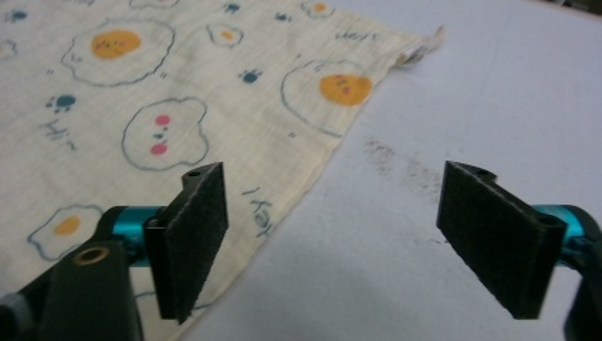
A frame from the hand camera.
| the cloth at [171, 107] camera distance (meters) | 0.190 |
| the point at [266, 50] depth (from camera) (meters) | 0.232 |
| the point at [51, 206] range from camera (meters) | 0.145 |
